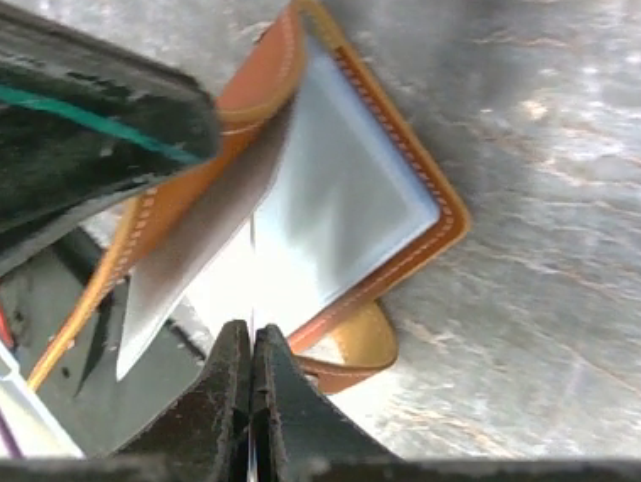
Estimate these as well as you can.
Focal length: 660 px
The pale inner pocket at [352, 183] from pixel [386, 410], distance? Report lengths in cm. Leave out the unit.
7.1
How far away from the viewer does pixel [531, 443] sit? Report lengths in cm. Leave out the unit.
17.6
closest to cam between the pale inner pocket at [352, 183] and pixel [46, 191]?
pixel [46, 191]
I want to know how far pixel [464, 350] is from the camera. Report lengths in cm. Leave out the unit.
18.1
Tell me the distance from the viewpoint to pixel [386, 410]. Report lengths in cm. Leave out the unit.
20.2
